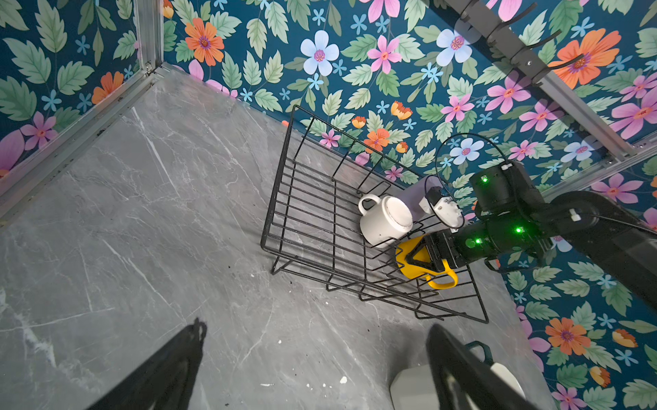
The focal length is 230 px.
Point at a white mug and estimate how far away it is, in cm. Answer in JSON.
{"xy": [386, 221], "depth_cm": 45.9}
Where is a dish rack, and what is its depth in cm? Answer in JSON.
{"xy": [313, 238], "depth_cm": 47.7}
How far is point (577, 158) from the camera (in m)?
0.670
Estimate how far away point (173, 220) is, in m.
0.368
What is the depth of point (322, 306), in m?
0.411
